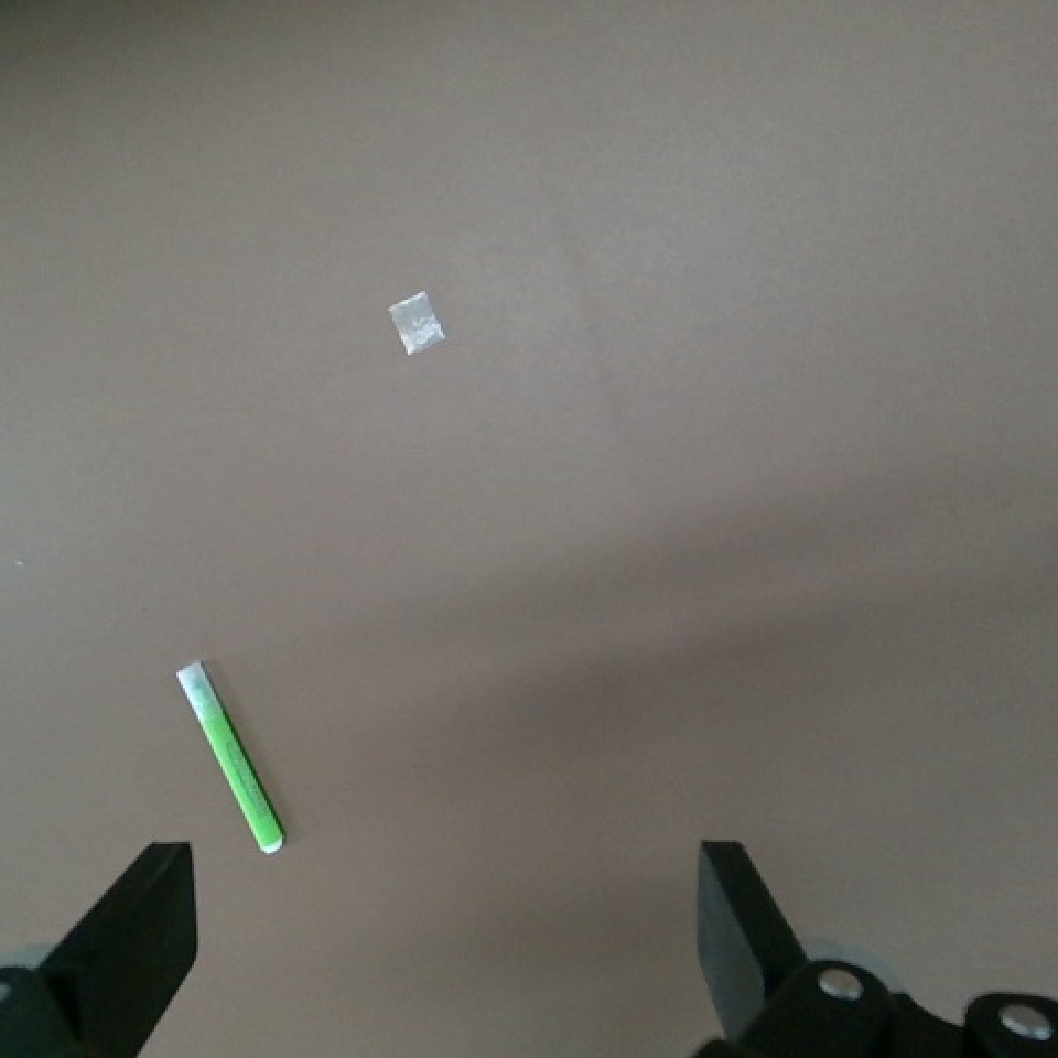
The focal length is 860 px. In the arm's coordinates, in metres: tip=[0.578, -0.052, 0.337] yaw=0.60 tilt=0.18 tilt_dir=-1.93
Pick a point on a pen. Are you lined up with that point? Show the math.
Pen: at (232, 759)
Going straight down, the gripper lands at: (570, 534)
Gap right in the image ≈ -0.214 m
Gap up in the image ≈ -0.145 m
Image right, in the arm's axes = (cos(yaw), sin(yaw)) = (cos(0.60), sin(0.60)) = (0.825, 0.565)
Image up, in the arm's axes = (-sin(yaw), cos(yaw)) = (-0.565, 0.825)
Move = gap right × image right + gap up × image up = -0.214 × (0.825, 0.565) + (-0.145) × (-0.565, 0.825) = (-0.095, -0.241) m
Goal = tip + move = (0.578, -0.052) + (-0.095, -0.241) = (0.483, -0.293) m
Distance to move = √((-0.095)² + (-0.241)²) = 0.259 m
Lined up (within 0.02 m)? 0.259 ≥ 0.02, so no
